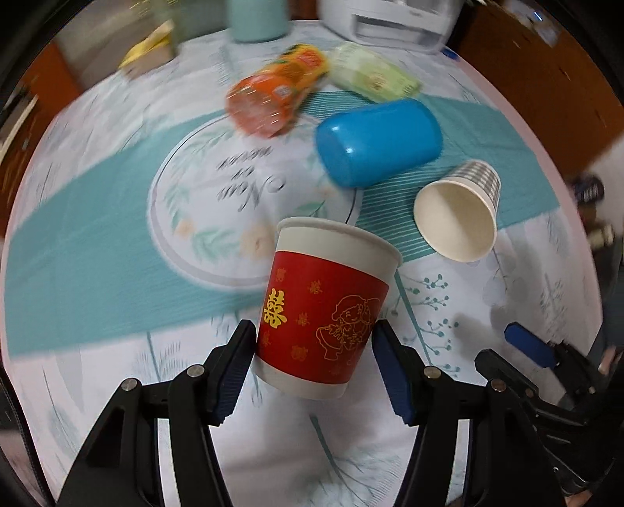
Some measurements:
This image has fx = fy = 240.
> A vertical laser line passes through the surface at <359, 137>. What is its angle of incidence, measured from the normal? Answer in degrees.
~24 deg.
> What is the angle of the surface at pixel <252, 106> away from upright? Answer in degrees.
~1 deg.
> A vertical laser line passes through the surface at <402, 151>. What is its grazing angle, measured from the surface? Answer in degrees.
~41 deg.
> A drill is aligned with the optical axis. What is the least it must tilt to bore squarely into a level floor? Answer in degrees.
~19 deg.
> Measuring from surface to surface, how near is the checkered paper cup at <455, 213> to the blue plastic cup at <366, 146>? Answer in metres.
~0.021m.
